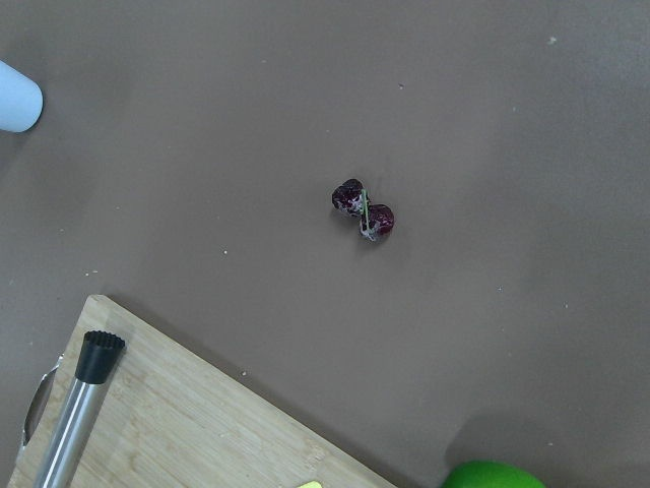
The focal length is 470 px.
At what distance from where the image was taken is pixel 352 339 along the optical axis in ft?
1.153

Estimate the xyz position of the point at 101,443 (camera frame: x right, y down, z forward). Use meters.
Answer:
(-0.192, 0.171, 0.399)

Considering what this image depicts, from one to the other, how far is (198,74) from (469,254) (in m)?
0.286

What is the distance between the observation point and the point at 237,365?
15.01 inches

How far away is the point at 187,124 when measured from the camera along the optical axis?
16.69 inches

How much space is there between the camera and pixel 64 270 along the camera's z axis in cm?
45.6

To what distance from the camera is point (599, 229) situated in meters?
0.303

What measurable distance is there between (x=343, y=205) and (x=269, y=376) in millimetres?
147

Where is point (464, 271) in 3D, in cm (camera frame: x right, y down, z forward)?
(9.7, 2.1, 32.9)

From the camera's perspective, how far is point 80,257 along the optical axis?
1.478ft

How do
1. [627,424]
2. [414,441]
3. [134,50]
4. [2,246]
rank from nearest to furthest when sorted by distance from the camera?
1. [627,424]
2. [414,441]
3. [134,50]
4. [2,246]

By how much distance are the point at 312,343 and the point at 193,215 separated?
15.5 centimetres

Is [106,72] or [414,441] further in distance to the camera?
[106,72]

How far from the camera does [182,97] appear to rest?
430mm

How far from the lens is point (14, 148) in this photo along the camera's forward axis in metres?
0.499

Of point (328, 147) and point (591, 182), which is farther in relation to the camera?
point (328, 147)

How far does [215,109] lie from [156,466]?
0.303 metres

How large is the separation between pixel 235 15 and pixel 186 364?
30.5 centimetres

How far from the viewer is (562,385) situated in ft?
0.988

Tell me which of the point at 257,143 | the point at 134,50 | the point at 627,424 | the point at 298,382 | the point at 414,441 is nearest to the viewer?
the point at 627,424

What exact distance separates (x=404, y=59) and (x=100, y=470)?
41.9cm

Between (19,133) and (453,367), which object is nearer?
(453,367)

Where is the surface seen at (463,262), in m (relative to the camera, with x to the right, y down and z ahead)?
(0.096, 0.014, 0.330)
